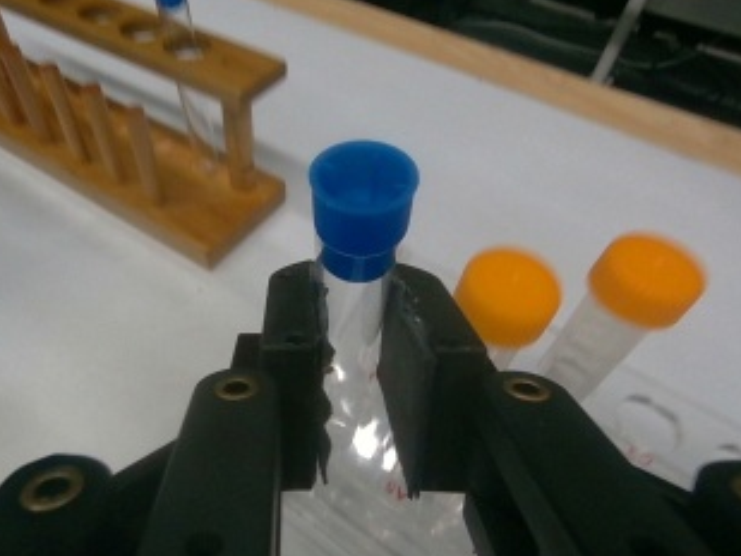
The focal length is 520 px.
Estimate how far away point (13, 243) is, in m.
0.276
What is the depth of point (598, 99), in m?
0.422
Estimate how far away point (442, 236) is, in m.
0.289
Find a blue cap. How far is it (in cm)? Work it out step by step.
Location: (365, 176)
Edge pixels: (315, 212), (408, 212)
Span in pixels = 408 - 315 = 93 px
Actual span ~ 1.2 cm
Depth = focal length * actual span / span in pixels = 520 * 1.2 / 93 = 6.7 cm
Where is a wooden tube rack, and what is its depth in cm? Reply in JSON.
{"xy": [152, 195], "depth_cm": 26.8}
